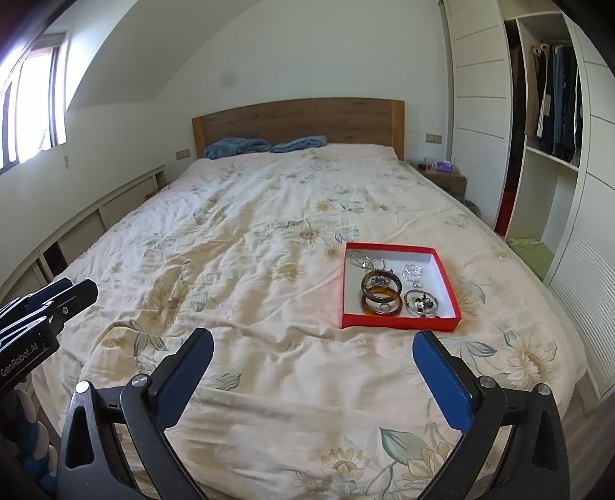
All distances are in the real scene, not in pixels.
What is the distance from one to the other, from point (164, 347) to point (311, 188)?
2.660ft

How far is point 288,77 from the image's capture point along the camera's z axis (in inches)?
60.80

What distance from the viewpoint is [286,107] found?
5.455 feet

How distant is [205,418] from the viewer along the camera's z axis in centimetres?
23.6

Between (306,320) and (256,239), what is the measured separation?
0.323 meters

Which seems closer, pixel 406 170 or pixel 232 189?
pixel 232 189

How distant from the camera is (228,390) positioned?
0.270 metres

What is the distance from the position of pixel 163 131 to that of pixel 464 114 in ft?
9.124

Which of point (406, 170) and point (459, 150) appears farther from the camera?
point (459, 150)

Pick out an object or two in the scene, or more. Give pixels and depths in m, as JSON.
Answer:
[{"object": "bed", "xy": [250, 269], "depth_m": 0.531}]

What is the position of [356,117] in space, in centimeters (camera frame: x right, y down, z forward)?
(35.9, -120.2, 169.5)

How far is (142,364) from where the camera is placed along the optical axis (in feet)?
0.957

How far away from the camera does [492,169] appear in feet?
4.102

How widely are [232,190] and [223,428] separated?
1027mm

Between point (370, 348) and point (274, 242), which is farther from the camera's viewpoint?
point (274, 242)

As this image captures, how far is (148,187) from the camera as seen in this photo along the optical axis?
5.768 feet

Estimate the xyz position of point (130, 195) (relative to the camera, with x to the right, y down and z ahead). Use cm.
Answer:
(-155.9, -56.6, 151.7)

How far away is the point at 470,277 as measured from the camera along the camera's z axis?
1.421 ft
